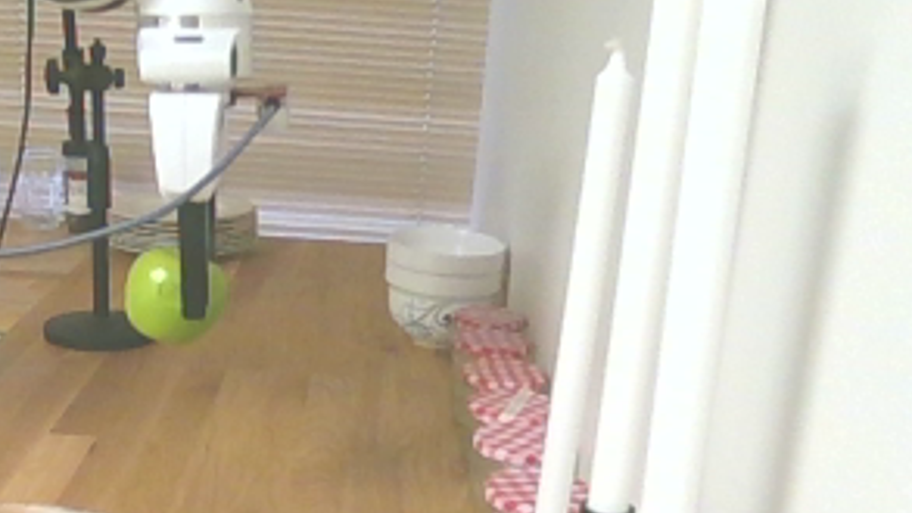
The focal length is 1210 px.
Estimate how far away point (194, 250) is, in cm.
90.6
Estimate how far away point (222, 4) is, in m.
0.862
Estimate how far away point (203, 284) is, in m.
0.919
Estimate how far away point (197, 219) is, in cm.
89.5
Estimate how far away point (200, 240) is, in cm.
90.3
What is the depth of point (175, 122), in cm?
82.9
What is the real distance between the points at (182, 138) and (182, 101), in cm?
2.6
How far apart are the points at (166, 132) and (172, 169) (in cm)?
2.6
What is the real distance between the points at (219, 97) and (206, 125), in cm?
2.3
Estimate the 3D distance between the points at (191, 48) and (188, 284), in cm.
17.7
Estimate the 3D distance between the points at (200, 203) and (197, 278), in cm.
6.1
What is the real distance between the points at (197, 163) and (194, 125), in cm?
2.5
